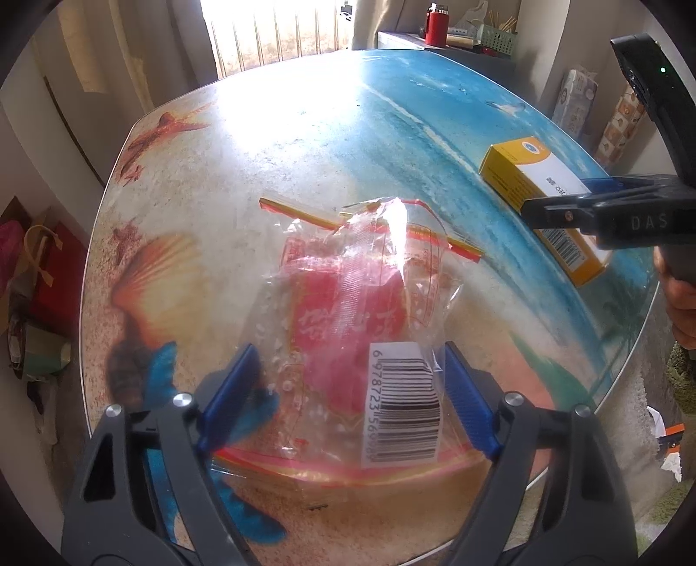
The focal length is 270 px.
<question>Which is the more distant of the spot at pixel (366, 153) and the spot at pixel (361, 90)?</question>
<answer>the spot at pixel (361, 90)</answer>
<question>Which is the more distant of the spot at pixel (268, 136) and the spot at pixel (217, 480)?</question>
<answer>the spot at pixel (268, 136)</answer>
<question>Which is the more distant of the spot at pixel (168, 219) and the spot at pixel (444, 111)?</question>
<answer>the spot at pixel (444, 111)</answer>
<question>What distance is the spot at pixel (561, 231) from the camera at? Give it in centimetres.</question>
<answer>13.4 centimeters</answer>
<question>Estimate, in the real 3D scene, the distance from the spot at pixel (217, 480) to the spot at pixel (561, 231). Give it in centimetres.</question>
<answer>24.5 centimeters</answer>
